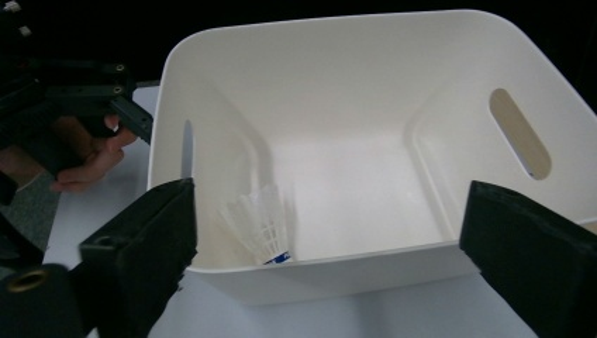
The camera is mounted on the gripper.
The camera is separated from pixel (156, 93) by 39.6 centimeters.
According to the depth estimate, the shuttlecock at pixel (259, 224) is 27.7 centimeters from the camera.
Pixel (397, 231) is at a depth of 29.9 centimeters.
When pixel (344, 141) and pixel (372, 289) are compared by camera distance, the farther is pixel (344, 141).
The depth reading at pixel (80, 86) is 20.3 centimeters.
